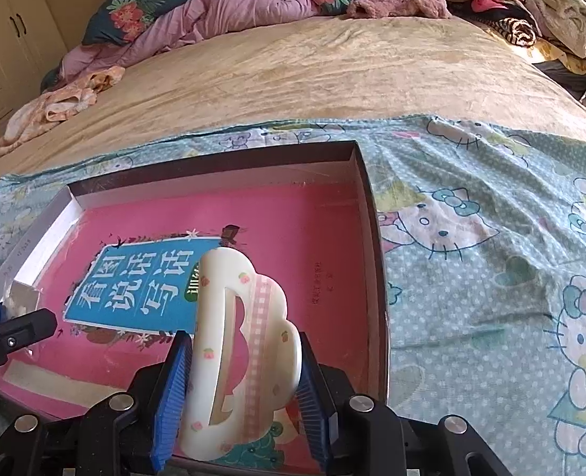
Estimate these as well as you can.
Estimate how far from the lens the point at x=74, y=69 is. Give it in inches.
Approximately 39.5 inches.
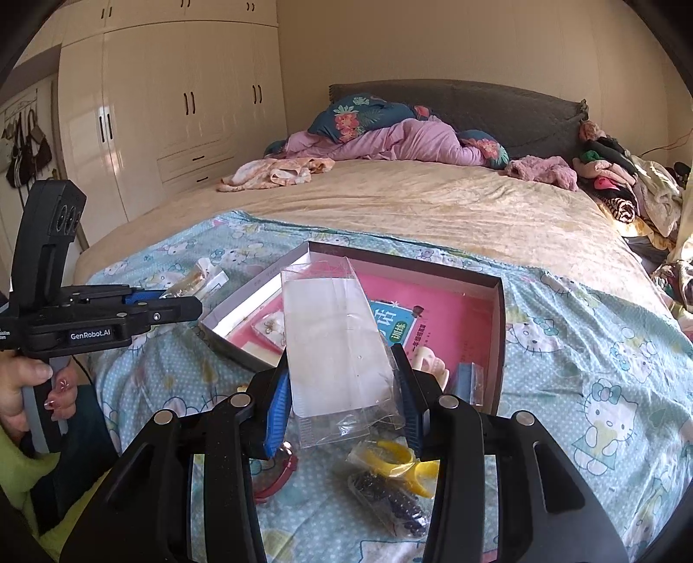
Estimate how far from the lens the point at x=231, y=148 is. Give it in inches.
Approximately 85.5 inches.
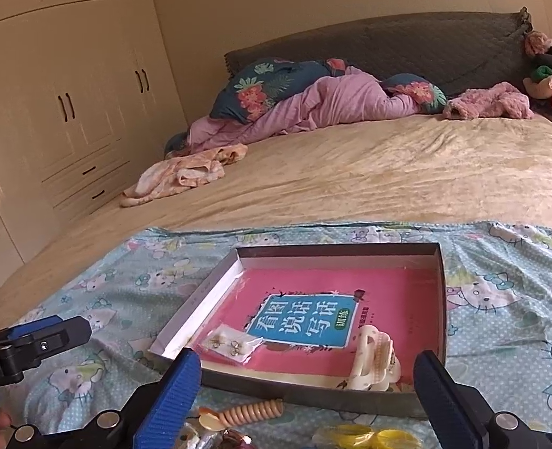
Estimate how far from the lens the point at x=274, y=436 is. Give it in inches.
Approximately 9.4 inches.
